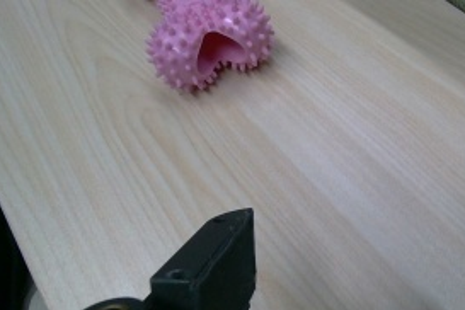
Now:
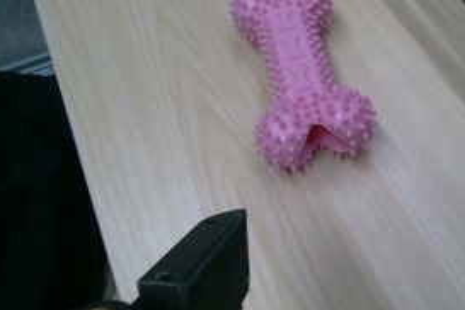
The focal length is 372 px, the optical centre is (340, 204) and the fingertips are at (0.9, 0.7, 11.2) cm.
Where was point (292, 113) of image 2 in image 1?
[182, 23]
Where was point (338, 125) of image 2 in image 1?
[229, 25]
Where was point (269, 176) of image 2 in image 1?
[175, 101]
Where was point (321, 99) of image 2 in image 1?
[210, 8]
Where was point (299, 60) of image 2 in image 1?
out of view
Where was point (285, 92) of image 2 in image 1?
[174, 9]
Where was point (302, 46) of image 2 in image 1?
out of view
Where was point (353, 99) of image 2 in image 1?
[242, 3]
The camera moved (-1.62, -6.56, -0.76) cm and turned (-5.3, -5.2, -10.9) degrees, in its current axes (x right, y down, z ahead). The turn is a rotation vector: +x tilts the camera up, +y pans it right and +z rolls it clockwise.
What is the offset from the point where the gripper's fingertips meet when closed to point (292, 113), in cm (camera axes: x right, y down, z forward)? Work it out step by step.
Match in image 1: (182, 23)
Lens distortion: small
Corrected for the turn = (182, 23) rotated by (5.3, 5.2, 10.9) degrees = (254, -40)
Shift in y = -40 − 113 = -153 px
Pixels from centre = -40 − 204 = -244 px
Depth = (focal length × move down − pixels from centre × move ahead) ÷ shift = (372 × (-6.56) − (-244) × (-0.76)) ÷ (-153) = (-2440.32 − 185.44) ÷ (-153) = -2625.76 ÷ (-153) = 17.2 cm
Right of the camera = (x − centre x) × depth ÷ focal length = (292 − 340) × 17.2 ÷ 372 = -2.2 cm
Down from the camera = (y − centre y) × depth ÷ focal length = (113 − 204) × 17.2 ÷ 372 = -4.2 cm
From the fingertips = (right, down, depth) − fingertips = (-2.2, -4.2, 17.2) − (0.9, 0.7, 11.2) = (-3.1, -4.9, 6.0) cm
Between the fingers? no
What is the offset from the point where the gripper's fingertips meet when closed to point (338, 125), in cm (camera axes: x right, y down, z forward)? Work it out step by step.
Match in image 1: (229, 25)
Lens distortion: small
Corrected for the turn = (229, 25) rotated by (5.3, 5.2, 10.9) degrees = (300, -31)
Shift in y = -31 − 125 = -156 px
Pixels from centre = -31 − 204 = -235 px
Depth = (focal length × move down − pixels from centre × move ahead) ÷ shift = (372 × (-6.56) − (-235) × (-0.76)) ÷ (-156) = (-2440.32 − 178.6) ÷ (-156) = -2618.92 ÷ (-156) = 16.8 cm
Right of the camera = (x − centre x) × depth ÷ focal length = (338 − 340) × 16.8 ÷ 372 = -0.1 cm
Down from the camera = (y − centre y) × depth ÷ focal length = (125 − 204) × 16.8 ÷ 372 = -3.6 cm
From the fingertips = (right, down, depth) − fingertips = (-0.1, -3.6, 16.8) − (0.9, 0.7, 11.2) = (-1.0, -4.3, 5.6) cm
Between the fingers? no
